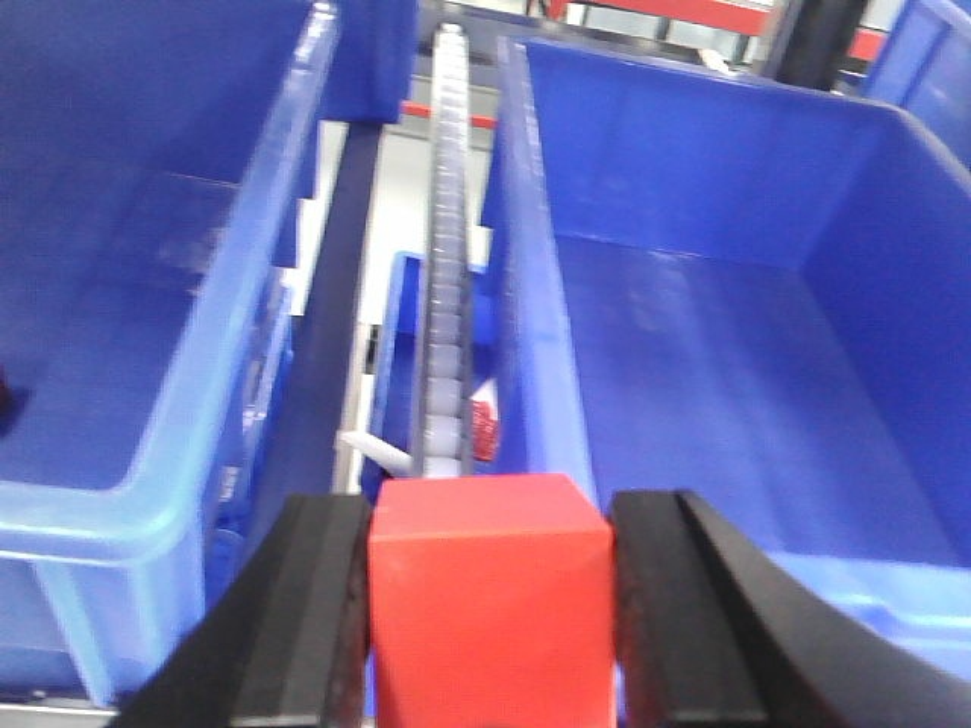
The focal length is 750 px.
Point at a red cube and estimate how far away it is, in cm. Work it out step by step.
Position in the image: (493, 567)
Opposite edges: (372, 604), (612, 600)
Size in pixels = sqrt((612 - 372)^2 + (604 - 600)^2) = 240 px
Real size: about 3.2 cm
Distance = focal length * real size / size in pixels = 750 * 3.2 / 240 = 10.0 cm
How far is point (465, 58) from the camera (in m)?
0.996
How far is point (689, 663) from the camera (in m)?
0.077
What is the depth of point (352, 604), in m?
0.091
